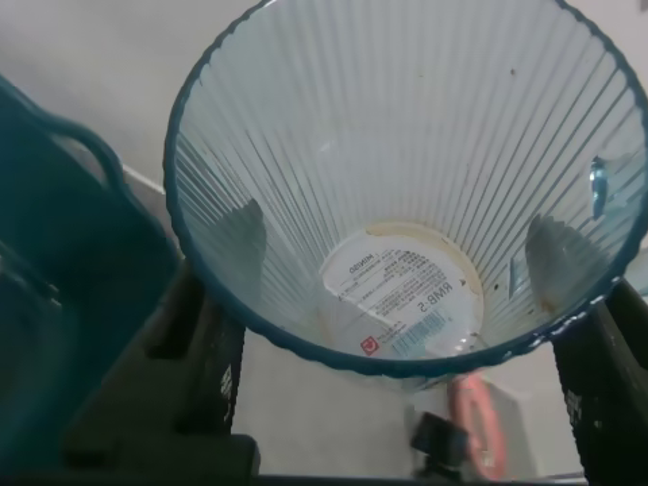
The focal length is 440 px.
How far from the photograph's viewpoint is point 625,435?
0.071m

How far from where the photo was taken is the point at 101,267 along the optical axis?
26.9cm

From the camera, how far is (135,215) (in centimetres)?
25.8

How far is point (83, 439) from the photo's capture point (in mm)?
65

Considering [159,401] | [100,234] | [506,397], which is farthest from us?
[506,397]

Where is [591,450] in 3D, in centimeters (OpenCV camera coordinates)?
(5.3, 4.1, 8.2)

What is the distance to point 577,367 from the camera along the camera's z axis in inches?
3.50

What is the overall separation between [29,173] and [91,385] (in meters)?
0.121

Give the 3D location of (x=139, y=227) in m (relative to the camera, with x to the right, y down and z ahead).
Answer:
(-0.105, -0.009, 0.260)

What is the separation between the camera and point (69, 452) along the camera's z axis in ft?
0.210

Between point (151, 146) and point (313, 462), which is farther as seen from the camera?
point (313, 462)

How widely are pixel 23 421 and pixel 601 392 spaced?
0.270m

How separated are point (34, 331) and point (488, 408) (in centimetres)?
82.0

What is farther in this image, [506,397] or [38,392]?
[506,397]

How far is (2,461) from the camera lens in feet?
0.735

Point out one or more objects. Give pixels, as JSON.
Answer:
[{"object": "cup", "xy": [409, 189]}]

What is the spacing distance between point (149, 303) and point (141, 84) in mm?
149

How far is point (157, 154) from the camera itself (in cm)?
35.8
